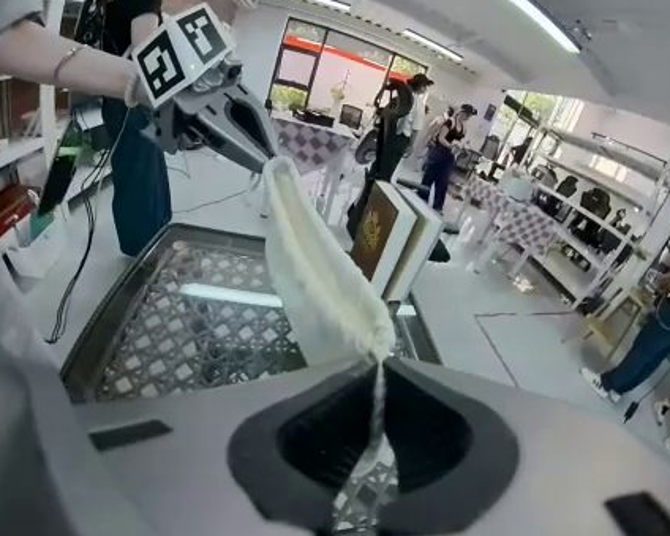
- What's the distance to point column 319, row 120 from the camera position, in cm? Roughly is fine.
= 163
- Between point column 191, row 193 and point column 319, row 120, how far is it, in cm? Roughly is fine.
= 137
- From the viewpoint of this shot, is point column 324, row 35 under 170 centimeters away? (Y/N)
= N
